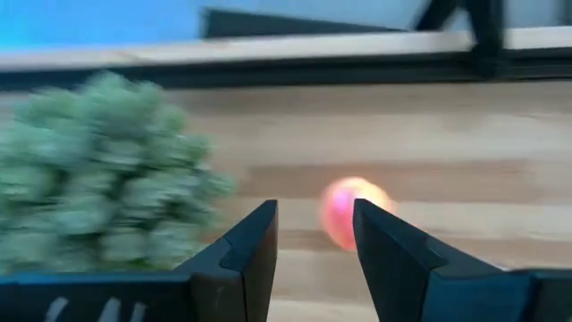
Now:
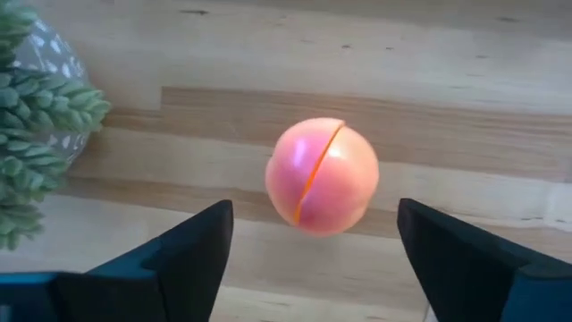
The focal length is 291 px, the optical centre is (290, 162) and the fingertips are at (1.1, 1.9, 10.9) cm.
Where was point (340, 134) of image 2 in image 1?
[363, 186]
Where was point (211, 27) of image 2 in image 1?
[281, 130]
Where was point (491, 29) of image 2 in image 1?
[452, 112]
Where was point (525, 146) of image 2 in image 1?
[493, 181]
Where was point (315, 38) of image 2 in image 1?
[344, 128]
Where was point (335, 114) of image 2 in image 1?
[359, 174]
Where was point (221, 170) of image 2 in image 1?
[288, 218]
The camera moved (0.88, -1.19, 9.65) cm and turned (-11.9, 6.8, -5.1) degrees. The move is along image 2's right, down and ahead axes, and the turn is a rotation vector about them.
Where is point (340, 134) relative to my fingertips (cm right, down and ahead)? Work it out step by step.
In image 1: (363, 186)
Lens distortion: small, but the parallax is too slight for a reliable depth
Depth by eye ≈ 12.7 cm
Right of the camera = (x - centre x) * depth / focal length = (340 - 290) * 12.7 / 291 = 2.2 cm
Down from the camera = (y - centre y) * depth / focal length = (134 - 162) * 12.7 / 291 = -1.2 cm
Offset = (right, down, depth) - fingertips = (2.2, -1.2, 12.7) - (1.1, 1.9, 10.9) = (1.1, -3.1, 1.8) cm
Between the fingers? no
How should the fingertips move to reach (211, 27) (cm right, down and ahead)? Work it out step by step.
In image 1: (281, 130)
Lens distortion: small
Corrected for the turn = (281, 130) rotated by (11.9, -6.8, 5.1) degrees = (251, 63)
Parallax in x = 251 - 211 = 40 px
Pixels from centre = 251 - 290 = -39 px
Depth = (focal length * move right - pixels from centre * move ahead) / parallax = (291 * 0.88 - (-39) * 9.65) / 40 = (256.08 - (-376.35)) / 40 = 632.43 / 40 = 15.8 cm
Right of the camera = (x - centre x) * depth / focal length = (211 - 290) * 15.8 / 291 = -4.3 cm
Down from the camera = (y - centre y) * depth / focal length = (27 - 162) * 15.8 / 291 = -7.3 cm
Offset = (right, down, depth) - fingertips = (-4.3, -7.3, 15.8) - (1.1, 1.9, 10.9) = (-5.4, -9.2, 4.9) cm
Between the fingers? no
